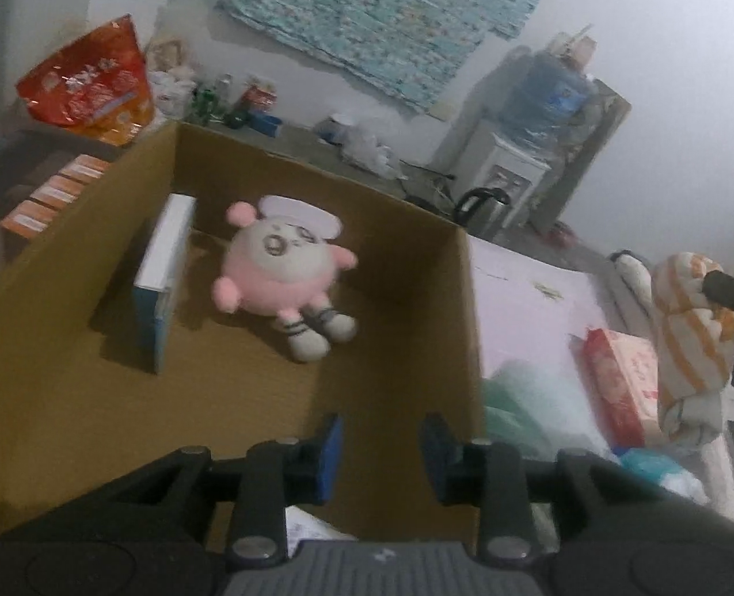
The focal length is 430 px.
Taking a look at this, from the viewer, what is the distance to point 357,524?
0.269m

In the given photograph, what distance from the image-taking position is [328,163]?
5.174 ft

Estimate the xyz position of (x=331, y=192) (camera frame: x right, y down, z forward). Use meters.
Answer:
(-0.032, -0.093, 0.369)

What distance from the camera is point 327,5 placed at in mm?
1324

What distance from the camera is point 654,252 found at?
2.000m

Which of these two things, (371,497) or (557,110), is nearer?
(371,497)

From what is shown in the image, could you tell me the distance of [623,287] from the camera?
620mm

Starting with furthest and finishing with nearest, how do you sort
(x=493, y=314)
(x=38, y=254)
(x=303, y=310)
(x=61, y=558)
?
(x=493, y=314), (x=303, y=310), (x=38, y=254), (x=61, y=558)

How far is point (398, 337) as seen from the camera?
39.5 centimetres

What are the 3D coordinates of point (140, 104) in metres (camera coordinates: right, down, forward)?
(-0.733, -0.633, 1.148)

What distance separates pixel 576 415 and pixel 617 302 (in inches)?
17.66

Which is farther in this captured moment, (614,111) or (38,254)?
(614,111)

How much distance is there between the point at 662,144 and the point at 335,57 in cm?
151.1

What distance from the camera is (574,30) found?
1315 millimetres

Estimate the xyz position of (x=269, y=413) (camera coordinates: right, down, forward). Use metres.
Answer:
(-0.073, 0.085, 0.305)

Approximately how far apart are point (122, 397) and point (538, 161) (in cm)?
164.5

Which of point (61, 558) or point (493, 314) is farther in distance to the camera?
point (493, 314)

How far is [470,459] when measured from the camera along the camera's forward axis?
4.04 inches

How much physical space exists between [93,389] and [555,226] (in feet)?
6.362

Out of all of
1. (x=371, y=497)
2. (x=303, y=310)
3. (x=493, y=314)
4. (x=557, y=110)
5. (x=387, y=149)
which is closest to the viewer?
(x=371, y=497)

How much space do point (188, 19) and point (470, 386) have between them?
5.715 ft

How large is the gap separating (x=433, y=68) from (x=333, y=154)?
52.7 centimetres

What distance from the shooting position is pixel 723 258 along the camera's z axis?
2002 millimetres
